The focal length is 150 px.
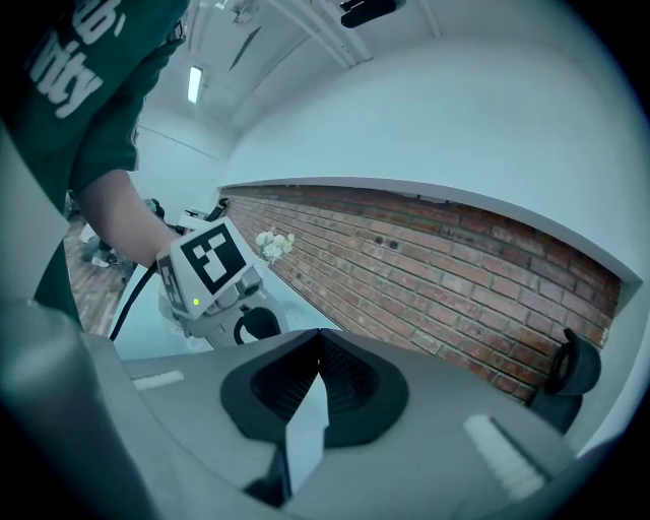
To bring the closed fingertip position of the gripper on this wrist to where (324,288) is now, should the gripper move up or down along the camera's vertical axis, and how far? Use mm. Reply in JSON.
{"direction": "down", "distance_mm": 129}

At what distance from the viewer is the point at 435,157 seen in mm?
435

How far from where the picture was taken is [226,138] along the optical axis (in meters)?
2.88

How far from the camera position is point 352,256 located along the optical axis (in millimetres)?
749

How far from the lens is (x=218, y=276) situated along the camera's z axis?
0.402 feet

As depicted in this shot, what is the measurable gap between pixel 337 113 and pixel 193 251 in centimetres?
124.8

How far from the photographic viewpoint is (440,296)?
47.7cm

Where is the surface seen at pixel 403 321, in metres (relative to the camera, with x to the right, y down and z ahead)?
(0.321, 0.263, 0.541)

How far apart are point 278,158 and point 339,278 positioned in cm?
118.3

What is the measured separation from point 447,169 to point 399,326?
0.61m

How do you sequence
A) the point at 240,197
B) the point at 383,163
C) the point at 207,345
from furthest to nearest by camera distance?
the point at 240,197 > the point at 383,163 > the point at 207,345

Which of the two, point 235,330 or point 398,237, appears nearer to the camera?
point 235,330

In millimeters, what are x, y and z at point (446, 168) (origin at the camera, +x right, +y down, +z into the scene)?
(431, -303, 408)

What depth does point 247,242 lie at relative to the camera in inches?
61.81

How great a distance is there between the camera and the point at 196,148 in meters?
2.55

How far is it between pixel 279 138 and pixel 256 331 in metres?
1.79

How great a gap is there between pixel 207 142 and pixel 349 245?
4.31 m

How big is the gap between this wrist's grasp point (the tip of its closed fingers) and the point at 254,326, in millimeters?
125

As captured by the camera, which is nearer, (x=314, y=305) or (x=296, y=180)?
(x=314, y=305)

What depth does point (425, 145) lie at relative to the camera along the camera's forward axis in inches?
18.18

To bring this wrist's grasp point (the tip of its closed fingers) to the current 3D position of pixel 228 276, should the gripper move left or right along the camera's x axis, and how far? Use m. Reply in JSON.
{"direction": "left", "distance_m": 0.082}

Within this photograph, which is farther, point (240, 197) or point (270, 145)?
point (240, 197)

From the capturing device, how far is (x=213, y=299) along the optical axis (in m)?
0.12

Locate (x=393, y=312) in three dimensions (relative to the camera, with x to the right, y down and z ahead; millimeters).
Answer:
(290, 234, 574)

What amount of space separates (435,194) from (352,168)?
38.8cm

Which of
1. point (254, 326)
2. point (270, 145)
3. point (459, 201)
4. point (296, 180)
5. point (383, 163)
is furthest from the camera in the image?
point (270, 145)

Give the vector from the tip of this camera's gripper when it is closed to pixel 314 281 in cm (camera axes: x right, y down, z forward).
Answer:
(-4.0, 10.0, 76.5)
